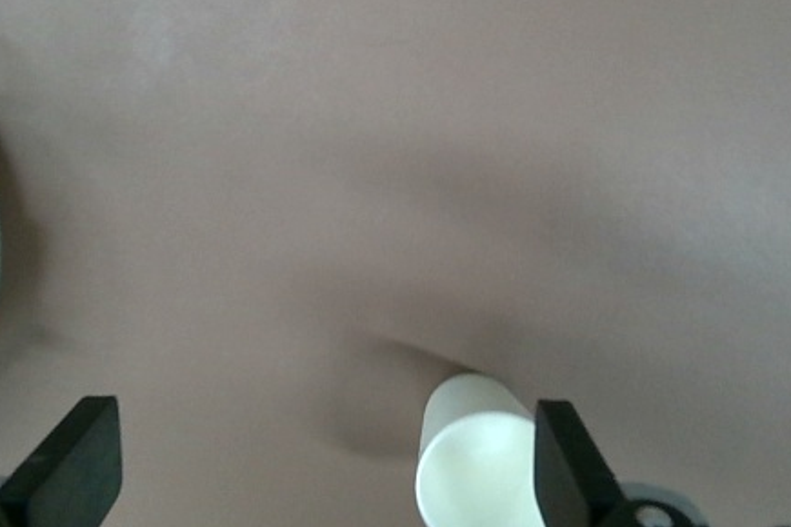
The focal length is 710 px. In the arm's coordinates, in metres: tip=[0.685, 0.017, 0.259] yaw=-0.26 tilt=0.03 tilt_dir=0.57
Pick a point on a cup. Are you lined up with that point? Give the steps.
Cup: at (477, 453)
Spot straight below the gripper: (345, 247)
Offset right in the image ≈ 0.066 m
Offset up in the image ≈ -0.096 m
Image right, in the arm's axes = (cos(yaw), sin(yaw)) = (cos(-0.26), sin(-0.26)) = (0.966, -0.257)
Image up, in the arm's axes = (-sin(yaw), cos(yaw)) = (0.257, 0.966)
Move = offset right × image right + offset up × image up = 0.066 × (0.966, -0.257) + (-0.096) × (0.257, 0.966) = (0.039, -0.110) m
New position = tip + move = (0.685, 0.017) + (0.039, -0.110) = (0.724, -0.093) m
Distance to move = √(0.039² + (-0.110)²) = 0.117 m
Lined up (within 0.02 m)? 0.117 ≥ 0.02, so no
